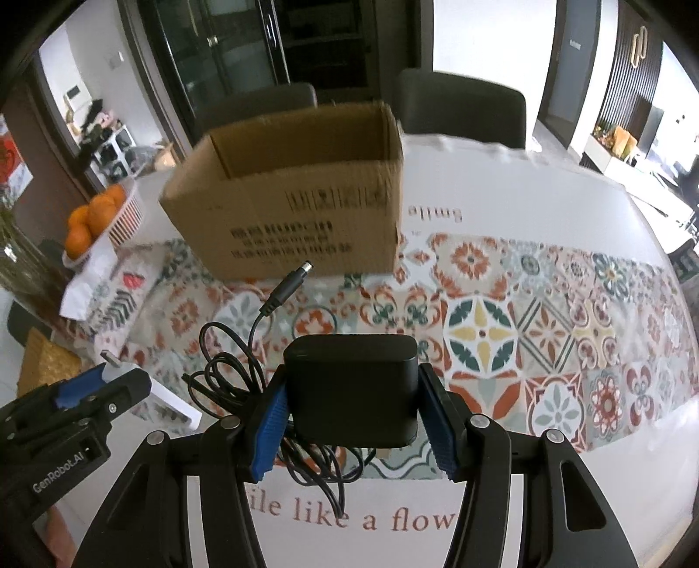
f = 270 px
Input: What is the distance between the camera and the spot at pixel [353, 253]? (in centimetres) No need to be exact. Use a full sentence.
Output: Measured from the camera, the spot at pixel [353, 253] is 28 centimetres away.
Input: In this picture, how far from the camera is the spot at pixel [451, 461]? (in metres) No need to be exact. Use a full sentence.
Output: The depth of the spot at pixel [451, 461] is 0.06 metres.
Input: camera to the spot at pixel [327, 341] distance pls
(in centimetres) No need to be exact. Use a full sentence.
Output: From the viewpoint of this photo, the spot at pixel [327, 341] is 11 centimetres away.
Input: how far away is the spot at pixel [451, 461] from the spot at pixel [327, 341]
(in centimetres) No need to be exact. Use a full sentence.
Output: The spot at pixel [451, 461] lies at a distance from the spot at pixel [327, 341] of about 7 centimetres.
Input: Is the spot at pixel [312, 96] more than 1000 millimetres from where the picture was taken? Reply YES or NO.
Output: NO
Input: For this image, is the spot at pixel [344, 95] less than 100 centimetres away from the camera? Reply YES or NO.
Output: NO
